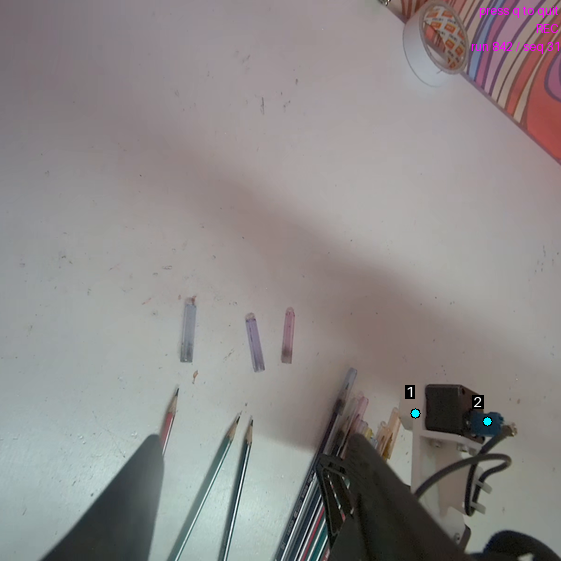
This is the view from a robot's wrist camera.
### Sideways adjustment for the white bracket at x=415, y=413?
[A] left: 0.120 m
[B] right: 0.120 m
B

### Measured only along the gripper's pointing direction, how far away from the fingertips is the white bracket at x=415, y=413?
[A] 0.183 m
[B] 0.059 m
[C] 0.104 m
C

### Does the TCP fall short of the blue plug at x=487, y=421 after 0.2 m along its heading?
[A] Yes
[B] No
B

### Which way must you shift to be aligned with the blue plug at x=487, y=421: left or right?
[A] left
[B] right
B

